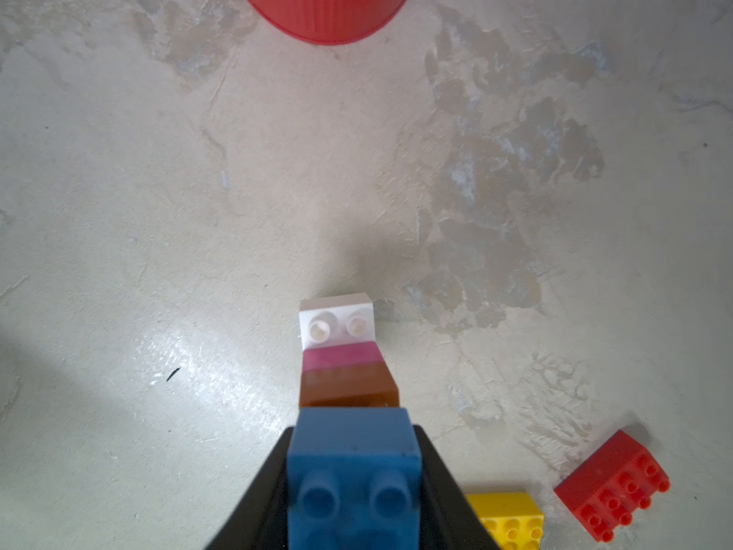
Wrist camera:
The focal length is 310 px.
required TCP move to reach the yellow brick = right 10.3 cm, then down 13.9 cm, then forward 5.5 cm
